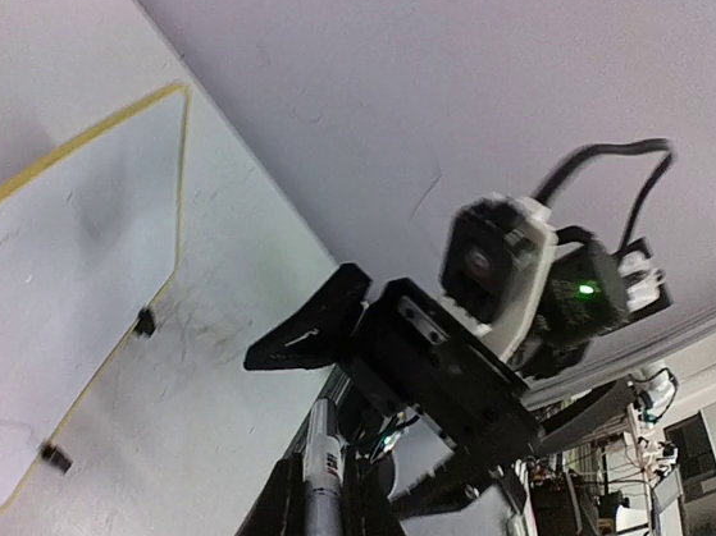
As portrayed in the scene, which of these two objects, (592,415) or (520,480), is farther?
(592,415)

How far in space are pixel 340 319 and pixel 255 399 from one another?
0.290 metres

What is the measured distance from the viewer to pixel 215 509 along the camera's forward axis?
0.366 meters

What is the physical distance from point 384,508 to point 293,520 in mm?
17

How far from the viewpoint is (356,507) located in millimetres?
72

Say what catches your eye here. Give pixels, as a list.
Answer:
- marker [322,433]

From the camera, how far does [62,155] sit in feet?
0.641

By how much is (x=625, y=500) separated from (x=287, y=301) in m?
4.097

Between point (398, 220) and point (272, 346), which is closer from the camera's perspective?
point (272, 346)

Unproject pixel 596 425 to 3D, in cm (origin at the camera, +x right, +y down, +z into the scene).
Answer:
(83.6, 55.0, 130.7)

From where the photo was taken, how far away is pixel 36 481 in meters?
0.250

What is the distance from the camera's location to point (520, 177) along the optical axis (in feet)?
1.936

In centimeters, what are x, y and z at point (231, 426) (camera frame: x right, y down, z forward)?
(-13.1, 16.8, 42.5)

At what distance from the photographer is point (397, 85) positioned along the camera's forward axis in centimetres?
58.3

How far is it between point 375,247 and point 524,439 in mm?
538

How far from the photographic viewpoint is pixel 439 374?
20.4 cm

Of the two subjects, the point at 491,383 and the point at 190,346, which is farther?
the point at 190,346

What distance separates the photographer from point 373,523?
2.61 inches
